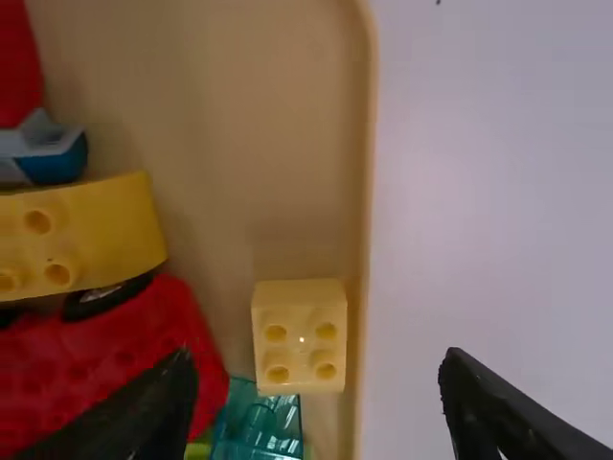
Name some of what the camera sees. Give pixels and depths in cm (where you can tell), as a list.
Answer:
- clear teal block (257,421)
- red wheeled block (106,364): 11.5 cm
- small yellow four-stud block (299,336): 12.9 cm
- larger yellow block (76,236): 10.7 cm

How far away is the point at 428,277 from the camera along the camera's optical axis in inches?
5.77

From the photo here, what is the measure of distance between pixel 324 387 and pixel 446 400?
55 mm

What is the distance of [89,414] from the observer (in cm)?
6.1

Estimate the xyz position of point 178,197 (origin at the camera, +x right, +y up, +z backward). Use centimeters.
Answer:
(-4.7, 1.2, -12.8)

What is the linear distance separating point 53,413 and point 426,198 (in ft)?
0.473

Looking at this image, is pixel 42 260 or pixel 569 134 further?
pixel 569 134

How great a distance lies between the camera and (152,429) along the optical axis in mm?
73

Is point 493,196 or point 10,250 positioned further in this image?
point 493,196

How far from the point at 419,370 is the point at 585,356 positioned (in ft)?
0.252

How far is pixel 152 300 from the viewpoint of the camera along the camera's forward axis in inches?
4.57

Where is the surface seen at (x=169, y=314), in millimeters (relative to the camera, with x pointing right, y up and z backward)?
(-47, -26, -119)

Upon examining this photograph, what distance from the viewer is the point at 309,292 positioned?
13.2cm

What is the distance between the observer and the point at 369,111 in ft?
0.401

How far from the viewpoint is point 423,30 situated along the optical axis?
116 millimetres

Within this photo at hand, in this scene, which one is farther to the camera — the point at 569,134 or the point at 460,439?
the point at 569,134

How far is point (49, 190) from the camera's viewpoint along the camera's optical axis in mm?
102

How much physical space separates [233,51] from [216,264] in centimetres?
7.2
